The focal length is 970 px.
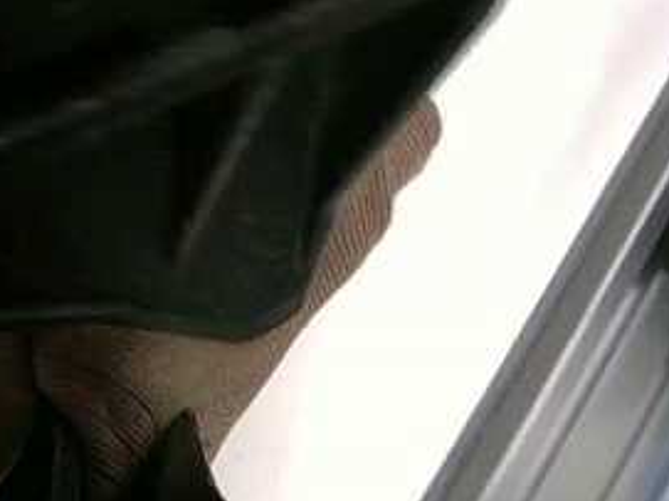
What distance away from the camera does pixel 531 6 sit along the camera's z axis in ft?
0.78

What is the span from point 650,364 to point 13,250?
0.751 ft

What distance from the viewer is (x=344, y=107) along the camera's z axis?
105 mm

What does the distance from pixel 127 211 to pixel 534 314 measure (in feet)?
0.55

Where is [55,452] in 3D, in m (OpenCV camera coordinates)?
(-0.034, 0.025, 0.113)

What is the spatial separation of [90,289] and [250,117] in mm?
26

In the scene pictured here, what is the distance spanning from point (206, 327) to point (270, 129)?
0.04 meters

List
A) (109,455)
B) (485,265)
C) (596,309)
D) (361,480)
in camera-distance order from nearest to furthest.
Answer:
(109,455), (361,480), (485,265), (596,309)

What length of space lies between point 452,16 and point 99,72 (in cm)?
3.7

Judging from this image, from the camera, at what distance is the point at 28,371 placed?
12.8cm

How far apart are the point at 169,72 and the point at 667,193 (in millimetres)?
236

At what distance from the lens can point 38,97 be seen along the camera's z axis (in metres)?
0.06

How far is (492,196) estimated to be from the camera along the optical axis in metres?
0.23

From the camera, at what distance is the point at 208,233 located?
110 mm

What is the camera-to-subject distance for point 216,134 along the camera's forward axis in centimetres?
9.3

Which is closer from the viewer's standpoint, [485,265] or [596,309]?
[485,265]

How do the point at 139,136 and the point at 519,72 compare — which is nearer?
the point at 139,136

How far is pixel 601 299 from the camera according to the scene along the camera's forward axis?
26.4 centimetres

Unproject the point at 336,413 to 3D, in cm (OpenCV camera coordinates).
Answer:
(0.0, 3.4, 20.2)

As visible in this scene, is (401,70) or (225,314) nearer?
(401,70)

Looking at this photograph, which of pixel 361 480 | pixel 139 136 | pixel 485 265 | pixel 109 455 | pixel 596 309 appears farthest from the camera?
pixel 596 309

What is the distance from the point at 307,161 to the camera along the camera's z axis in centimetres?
11.2

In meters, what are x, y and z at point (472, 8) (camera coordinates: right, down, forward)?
(0.012, -0.021, 0.090)
